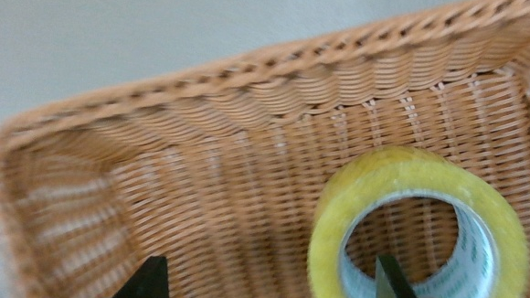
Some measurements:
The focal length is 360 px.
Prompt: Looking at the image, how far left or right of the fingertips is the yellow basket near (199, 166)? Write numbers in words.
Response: left fifty-four millimetres

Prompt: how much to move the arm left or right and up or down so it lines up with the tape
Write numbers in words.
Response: right one hundred twelve millimetres and down twenty-two millimetres

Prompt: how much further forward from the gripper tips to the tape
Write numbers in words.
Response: twenty-six millimetres

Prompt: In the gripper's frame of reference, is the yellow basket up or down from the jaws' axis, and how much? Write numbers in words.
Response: up thirty-one millimetres

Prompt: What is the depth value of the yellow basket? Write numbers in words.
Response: two hundred thirty-seven millimetres

